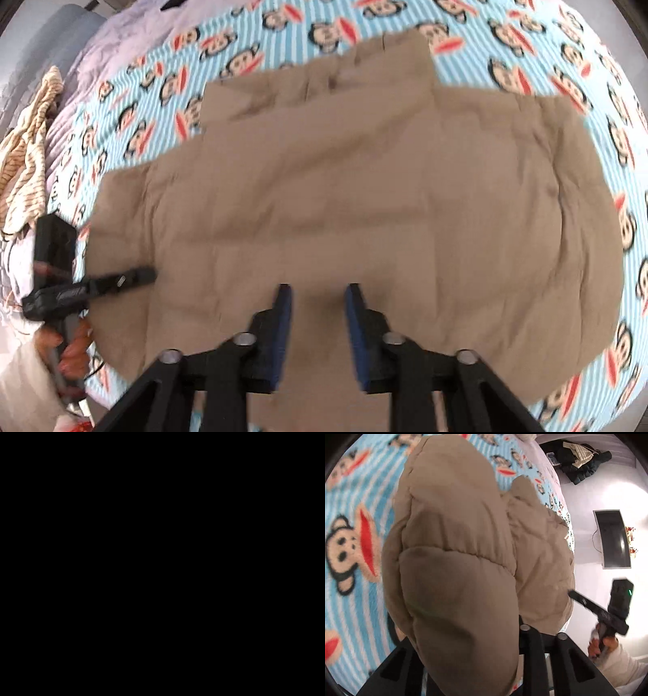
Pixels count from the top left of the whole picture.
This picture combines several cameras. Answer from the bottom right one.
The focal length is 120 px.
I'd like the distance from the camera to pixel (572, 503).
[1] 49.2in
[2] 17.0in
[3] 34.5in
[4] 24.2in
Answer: 1
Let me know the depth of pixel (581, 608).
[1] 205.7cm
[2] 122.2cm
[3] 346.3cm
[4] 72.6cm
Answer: 2
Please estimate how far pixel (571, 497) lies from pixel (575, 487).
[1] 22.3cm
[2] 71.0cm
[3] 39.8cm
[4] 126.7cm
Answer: 1
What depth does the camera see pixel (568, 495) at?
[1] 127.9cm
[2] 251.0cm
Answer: 1
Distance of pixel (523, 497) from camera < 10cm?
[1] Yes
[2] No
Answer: 2
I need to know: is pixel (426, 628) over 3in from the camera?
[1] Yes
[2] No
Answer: 2
